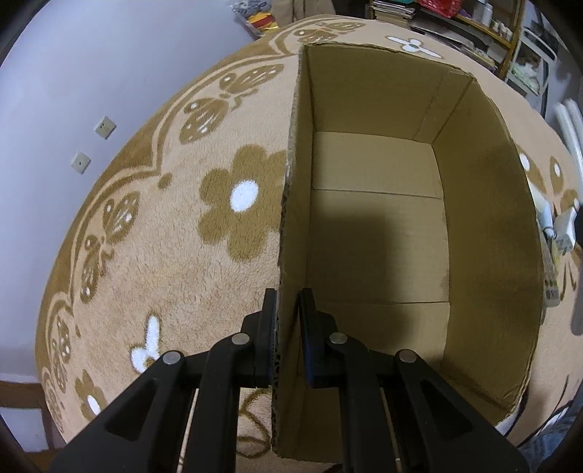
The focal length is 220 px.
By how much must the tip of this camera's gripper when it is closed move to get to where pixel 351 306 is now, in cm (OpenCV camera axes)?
(5.0, 2.1, 3.9)

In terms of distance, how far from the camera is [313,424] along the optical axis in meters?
0.15

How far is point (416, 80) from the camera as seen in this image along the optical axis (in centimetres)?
12.1

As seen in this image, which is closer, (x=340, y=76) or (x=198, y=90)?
(x=340, y=76)

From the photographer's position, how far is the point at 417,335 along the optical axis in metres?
0.15

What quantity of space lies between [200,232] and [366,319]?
17.3 cm

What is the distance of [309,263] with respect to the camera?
0.599 feet

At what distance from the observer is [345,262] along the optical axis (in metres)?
0.18

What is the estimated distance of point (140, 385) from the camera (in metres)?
0.05

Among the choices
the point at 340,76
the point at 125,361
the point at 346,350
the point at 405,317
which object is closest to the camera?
the point at 346,350

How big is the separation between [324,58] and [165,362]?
196 millimetres

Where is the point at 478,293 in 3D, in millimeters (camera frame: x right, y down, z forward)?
(141, 42, 119)

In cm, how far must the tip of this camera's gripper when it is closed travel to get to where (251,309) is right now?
6.7

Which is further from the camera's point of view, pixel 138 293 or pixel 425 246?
pixel 138 293

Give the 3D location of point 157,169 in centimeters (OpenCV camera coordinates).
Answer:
(-17.9, -9.3, 26.0)

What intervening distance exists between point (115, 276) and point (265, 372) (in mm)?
260

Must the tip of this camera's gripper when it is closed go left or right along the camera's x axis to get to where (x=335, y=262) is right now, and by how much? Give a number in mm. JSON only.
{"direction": "right", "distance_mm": 39}

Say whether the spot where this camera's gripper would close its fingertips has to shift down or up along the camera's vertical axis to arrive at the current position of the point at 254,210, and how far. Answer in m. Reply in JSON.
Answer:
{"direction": "up", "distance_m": 0.060}

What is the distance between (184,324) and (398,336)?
19.3cm

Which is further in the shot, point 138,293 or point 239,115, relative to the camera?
point 239,115

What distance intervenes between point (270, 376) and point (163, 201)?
23.9 centimetres

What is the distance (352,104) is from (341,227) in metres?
0.11

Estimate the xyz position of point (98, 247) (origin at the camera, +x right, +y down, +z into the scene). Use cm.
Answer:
(-28.5, 1.5, 24.7)

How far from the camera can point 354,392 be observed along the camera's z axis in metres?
0.05

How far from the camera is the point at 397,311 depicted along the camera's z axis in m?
0.16

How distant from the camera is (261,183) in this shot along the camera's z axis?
0.22 metres

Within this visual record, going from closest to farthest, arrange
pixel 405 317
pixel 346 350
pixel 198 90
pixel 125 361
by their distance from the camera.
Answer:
pixel 346 350, pixel 405 317, pixel 125 361, pixel 198 90
